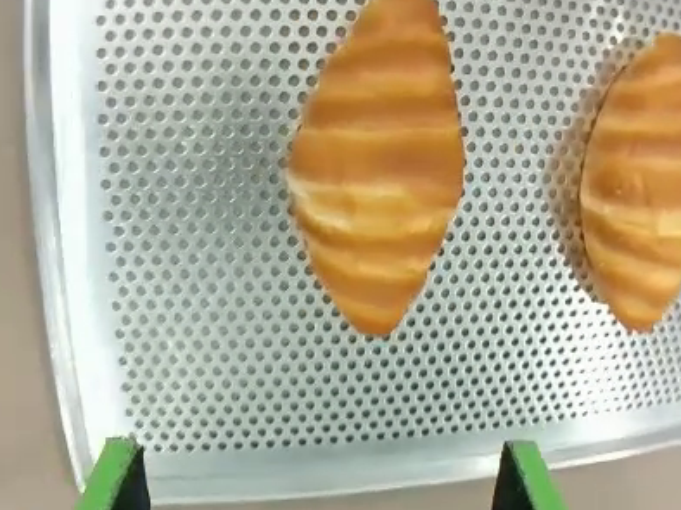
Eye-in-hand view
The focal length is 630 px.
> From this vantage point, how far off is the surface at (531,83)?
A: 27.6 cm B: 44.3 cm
A
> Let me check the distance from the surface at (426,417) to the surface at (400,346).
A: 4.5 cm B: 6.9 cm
A
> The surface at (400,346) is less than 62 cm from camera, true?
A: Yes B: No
A
